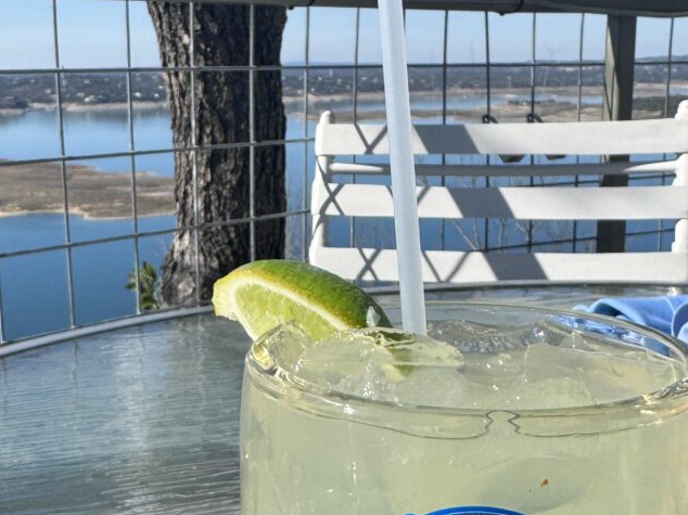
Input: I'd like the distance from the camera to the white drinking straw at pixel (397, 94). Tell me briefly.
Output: Somewhere near 39.2 cm.
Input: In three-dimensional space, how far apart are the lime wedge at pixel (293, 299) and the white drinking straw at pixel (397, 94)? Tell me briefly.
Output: Looks like 5.6 cm.
